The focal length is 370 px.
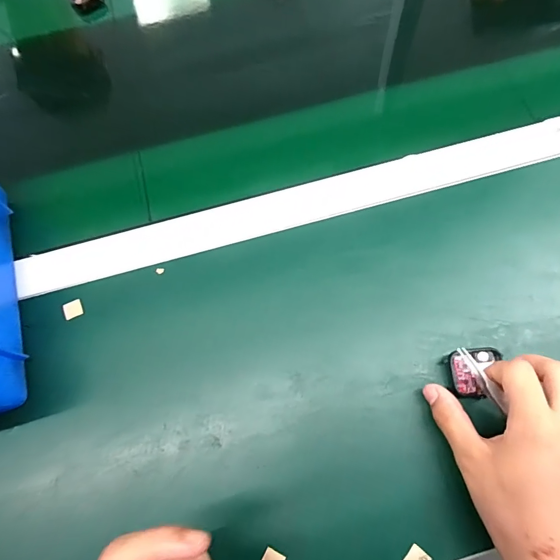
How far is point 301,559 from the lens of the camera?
0.26 meters

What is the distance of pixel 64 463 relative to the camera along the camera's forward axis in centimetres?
29.7

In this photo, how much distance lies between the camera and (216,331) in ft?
1.11

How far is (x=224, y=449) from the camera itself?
290mm

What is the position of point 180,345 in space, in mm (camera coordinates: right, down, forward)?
(-89, 60, 333)

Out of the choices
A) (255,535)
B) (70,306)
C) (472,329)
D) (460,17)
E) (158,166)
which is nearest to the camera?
(255,535)

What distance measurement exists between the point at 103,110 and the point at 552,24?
1.17 m

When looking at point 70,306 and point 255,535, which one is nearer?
point 255,535

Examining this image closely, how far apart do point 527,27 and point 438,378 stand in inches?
45.20

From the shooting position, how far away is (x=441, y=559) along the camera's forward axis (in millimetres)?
249

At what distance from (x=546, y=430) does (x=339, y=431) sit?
0.470 ft

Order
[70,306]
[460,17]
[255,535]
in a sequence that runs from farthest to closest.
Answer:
[460,17]
[70,306]
[255,535]

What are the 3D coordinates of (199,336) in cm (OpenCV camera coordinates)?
(-7.2, 5.2, 33.6)

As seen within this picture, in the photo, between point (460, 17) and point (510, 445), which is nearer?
point (510, 445)

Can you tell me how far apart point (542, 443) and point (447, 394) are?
0.07 metres

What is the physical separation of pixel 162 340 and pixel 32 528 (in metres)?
0.17

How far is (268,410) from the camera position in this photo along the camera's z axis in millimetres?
300

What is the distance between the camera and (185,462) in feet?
0.94

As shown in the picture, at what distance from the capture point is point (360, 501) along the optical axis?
271 millimetres

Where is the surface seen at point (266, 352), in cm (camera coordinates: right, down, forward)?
(-1.2, 6.4, 32.2)

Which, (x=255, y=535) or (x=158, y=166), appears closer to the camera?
(x=255, y=535)

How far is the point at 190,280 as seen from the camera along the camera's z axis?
35.4 centimetres

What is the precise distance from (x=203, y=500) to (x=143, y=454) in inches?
2.38
